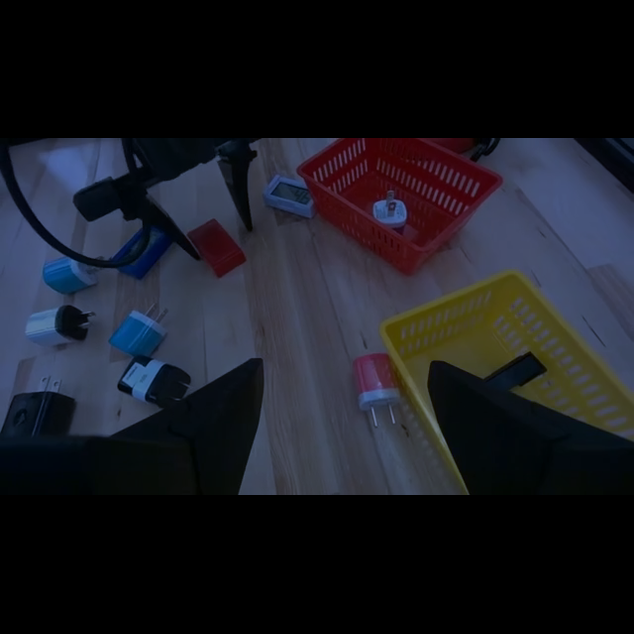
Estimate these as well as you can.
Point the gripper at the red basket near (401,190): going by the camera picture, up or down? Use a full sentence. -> For the fingers to point right at the red basket near (401,190), the wrist-cam view says move up.
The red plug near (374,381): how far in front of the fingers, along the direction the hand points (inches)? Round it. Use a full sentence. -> The gripper's remaining advance to be level with the red plug near (374,381) is 4 inches.
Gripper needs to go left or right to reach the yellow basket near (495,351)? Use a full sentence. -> From the hand's current position, the yellow basket near (495,351) is to the right.
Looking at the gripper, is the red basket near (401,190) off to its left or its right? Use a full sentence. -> To line up with the red basket near (401,190), the gripper must shift right.
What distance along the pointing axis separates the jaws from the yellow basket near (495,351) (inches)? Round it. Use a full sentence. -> The forward offset of the yellow basket near (495,351) from the gripper's fingertips along the approach axis is 5 inches.
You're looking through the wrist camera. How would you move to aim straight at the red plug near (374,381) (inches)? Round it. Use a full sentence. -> For the TCP to aim directly at the red plug near (374,381), the required in-plane correction is 1 inch to the right and 3 inches down.
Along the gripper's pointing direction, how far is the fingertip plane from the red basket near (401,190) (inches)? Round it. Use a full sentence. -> Moving straight along its axis, the tool tip reaches the level of the red basket near (401,190) after 11 inches.
